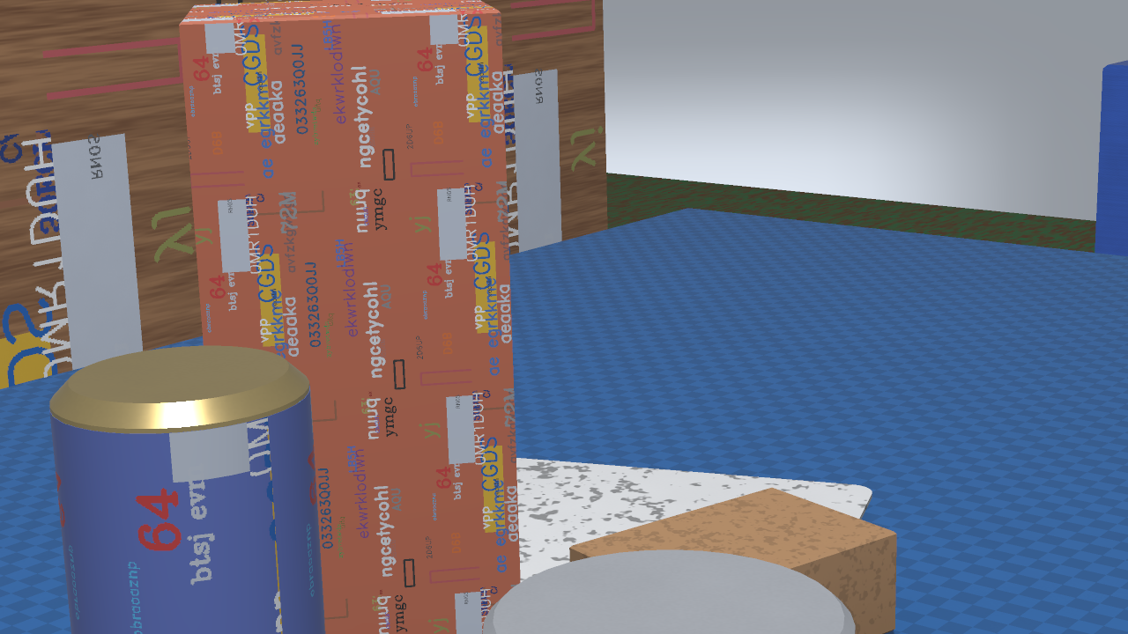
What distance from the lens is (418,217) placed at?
0.460m

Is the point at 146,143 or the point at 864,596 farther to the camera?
the point at 146,143

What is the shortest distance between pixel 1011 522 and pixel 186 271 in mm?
570

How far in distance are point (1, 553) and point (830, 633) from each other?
418 mm

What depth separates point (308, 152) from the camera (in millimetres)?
452

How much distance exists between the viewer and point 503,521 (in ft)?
1.581

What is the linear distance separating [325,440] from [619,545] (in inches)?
4.69

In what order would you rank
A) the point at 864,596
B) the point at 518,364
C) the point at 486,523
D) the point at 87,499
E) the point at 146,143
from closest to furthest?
the point at 87,499
the point at 486,523
the point at 864,596
the point at 518,364
the point at 146,143

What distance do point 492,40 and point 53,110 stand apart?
58.9 cm

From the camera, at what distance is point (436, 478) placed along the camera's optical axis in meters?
0.476

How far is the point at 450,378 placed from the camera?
18.52 inches

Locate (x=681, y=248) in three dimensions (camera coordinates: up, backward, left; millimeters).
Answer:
(44, -1167, -76)

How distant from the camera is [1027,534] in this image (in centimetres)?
64.8

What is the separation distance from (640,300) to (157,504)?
68.6cm

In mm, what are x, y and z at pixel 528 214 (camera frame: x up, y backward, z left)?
(74, -1303, 26)

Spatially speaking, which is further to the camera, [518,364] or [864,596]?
[518,364]

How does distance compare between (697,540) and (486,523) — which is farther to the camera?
(697,540)

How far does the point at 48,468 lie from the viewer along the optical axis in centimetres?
75.2

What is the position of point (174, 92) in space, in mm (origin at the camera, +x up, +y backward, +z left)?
(130, -1041, 225)

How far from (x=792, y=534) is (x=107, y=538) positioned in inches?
10.11

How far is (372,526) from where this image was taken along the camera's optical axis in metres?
0.477

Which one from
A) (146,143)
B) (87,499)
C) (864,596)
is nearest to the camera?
(87,499)

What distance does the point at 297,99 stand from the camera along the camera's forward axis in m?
0.448
